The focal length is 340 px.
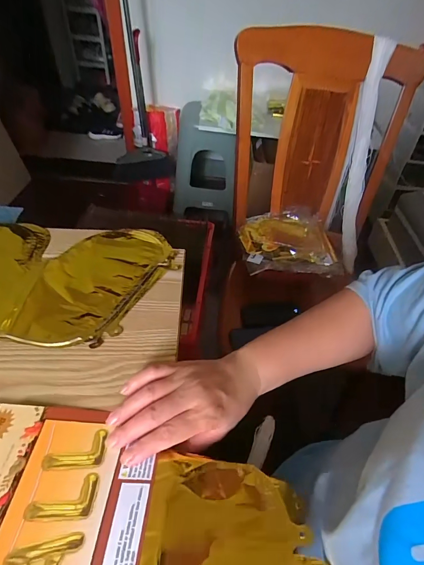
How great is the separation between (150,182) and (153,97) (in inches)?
23.33

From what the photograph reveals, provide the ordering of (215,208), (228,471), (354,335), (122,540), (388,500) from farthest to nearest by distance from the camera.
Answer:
(215,208)
(354,335)
(228,471)
(122,540)
(388,500)

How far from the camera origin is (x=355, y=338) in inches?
14.98

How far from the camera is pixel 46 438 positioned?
301mm

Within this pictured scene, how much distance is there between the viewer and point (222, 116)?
5.734 ft

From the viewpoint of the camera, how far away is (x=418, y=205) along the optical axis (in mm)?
1590

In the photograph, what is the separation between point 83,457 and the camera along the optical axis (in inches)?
11.40

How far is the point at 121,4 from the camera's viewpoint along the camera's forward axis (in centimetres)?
141.2

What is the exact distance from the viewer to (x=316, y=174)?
3.434 ft

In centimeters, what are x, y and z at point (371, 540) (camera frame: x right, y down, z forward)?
(10.4, 16.9, 19.4)

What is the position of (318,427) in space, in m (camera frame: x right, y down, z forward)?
(0.218, 0.296, 0.640)

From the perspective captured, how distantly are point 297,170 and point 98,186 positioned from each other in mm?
1461

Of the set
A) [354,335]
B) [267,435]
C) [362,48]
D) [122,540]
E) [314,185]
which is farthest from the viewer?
[314,185]

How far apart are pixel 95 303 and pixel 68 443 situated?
17.1 centimetres

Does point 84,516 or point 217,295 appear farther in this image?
point 217,295

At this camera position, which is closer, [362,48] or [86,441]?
[86,441]

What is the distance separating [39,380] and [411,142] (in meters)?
2.360

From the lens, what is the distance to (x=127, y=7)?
1.426 meters

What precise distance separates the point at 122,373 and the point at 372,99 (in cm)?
100.6

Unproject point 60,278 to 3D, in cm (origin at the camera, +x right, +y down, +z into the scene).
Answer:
(-19.1, -0.2, 45.3)

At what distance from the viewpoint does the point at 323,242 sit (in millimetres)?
988

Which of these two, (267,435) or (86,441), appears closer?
(86,441)

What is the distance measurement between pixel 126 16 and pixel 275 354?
1591 mm
